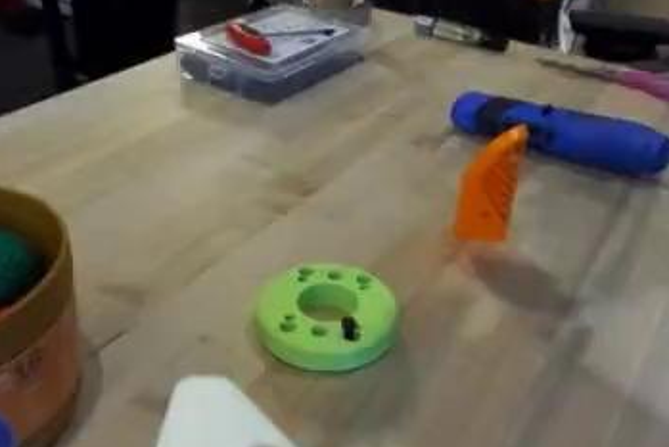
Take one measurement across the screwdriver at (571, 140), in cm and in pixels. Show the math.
Real size ≈ 4.3 cm
Edges: (567, 159), (578, 113)
Apparent size = sqrt((578 - 567)^2 + (159 - 113)^2) = 47 px
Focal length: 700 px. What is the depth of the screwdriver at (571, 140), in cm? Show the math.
Depth = focal length * real size / apparent size = 700 * 4.3 / 47 = 64.0 cm
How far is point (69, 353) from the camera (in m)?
0.344
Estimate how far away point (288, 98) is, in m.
0.736
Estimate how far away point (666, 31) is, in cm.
131.1
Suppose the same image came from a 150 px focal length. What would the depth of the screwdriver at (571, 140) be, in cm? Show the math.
Depth = focal length * real size / apparent size = 150 * 4.3 / 47 = 13.7 cm
